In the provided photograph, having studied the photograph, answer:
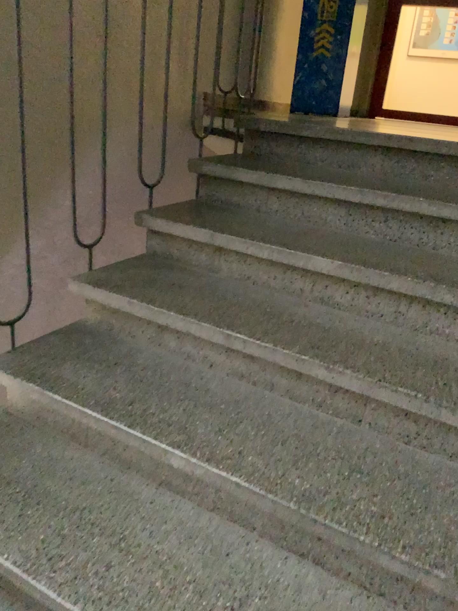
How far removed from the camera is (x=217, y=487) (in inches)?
44.3

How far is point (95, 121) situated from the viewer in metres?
2.04

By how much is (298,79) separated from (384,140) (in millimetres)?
1971

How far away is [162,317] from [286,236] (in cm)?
53

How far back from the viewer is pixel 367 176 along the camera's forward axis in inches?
73.8

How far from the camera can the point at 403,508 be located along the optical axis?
1011 mm

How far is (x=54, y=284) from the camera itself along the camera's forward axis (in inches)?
80.1

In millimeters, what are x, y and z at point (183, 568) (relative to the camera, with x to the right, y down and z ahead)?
(-91, 548, 1036)

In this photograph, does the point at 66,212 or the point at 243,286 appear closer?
the point at 243,286

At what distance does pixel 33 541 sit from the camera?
106 centimetres

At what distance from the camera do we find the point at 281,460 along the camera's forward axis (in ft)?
3.69

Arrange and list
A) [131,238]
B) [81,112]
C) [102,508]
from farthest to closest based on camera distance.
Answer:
[131,238]
[81,112]
[102,508]

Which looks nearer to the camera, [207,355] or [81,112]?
[207,355]

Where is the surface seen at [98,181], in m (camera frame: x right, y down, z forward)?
(-0.55, -0.49, 2.13)

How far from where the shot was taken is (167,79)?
1881 mm

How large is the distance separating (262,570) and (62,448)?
0.60m

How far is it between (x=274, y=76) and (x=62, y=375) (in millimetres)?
3153

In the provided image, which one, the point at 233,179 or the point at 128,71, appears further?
the point at 128,71

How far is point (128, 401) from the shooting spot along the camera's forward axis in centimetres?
128

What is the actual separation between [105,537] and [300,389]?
0.57 metres

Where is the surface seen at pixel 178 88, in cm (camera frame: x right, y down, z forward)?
(-27, -116, 281)

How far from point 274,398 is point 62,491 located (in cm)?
56

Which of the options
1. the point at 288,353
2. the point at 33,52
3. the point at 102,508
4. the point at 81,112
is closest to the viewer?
the point at 102,508
